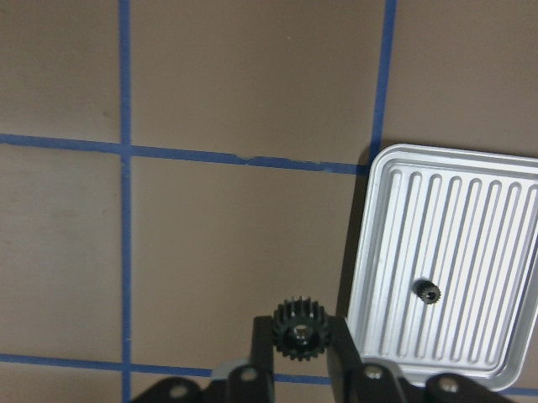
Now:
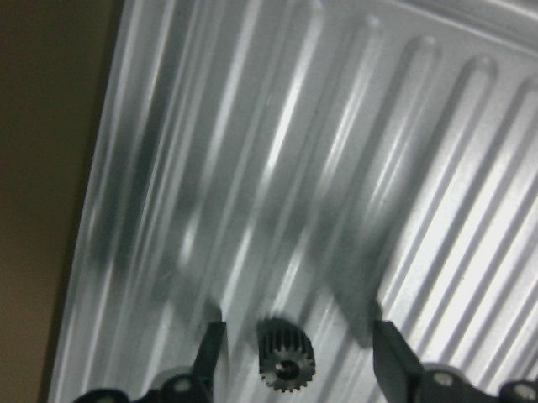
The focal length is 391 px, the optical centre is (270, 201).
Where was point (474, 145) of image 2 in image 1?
[479, 204]
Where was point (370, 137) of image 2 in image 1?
[443, 209]
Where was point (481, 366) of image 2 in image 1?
[501, 282]
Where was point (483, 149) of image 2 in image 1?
[483, 205]
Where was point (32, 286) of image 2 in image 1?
[329, 285]
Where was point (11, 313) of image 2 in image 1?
[321, 297]
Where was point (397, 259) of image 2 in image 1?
[461, 248]
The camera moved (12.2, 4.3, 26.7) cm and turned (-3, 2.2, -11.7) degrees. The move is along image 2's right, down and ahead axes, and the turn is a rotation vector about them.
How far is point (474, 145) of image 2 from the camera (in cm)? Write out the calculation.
Same point in image 1: (479, 204)
Lens distortion: small
With the camera's turn undone = (479, 204) rotated by (3, -2.2, 11.7) degrees = (457, 224)
Shift in y = 224 - 145 = 79 px
Pixels from centre = 224 - 201 = 23 px
Depth = (focal length * move down - pixels from centre * move ahead) / shift = (391 * 4.3 - 23 * 26.7) / 79 = (1681.3 - 614.1) / 79 = 1067.2 / 79 = 13.5 cm
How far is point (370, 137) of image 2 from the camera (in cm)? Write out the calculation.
Same point in image 1: (443, 209)
Lens distortion: small
With the camera's turn undone = (443, 209) rotated by (3, -2.2, 11.7) degrees = (422, 221)
Shift in y = 221 - 137 = 84 px
Pixels from centre = 221 - 201 = 20 px
Depth = (focal length * move down - pixels from centre * move ahead) / shift = (391 * 4.3 - 20 * 26.7) / 84 = (1681.3 - 534) / 84 = 1147.3 / 84 = 13.7 cm
